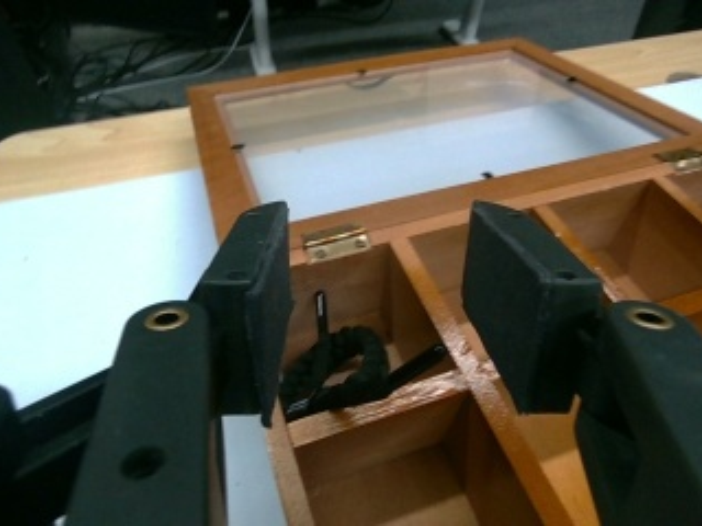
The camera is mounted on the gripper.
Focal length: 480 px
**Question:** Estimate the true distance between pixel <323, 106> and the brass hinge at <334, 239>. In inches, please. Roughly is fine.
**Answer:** 6 in

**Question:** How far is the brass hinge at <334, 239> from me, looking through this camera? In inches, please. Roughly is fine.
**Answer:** 7 in

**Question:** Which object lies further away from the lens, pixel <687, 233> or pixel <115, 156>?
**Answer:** Pixel <115, 156>

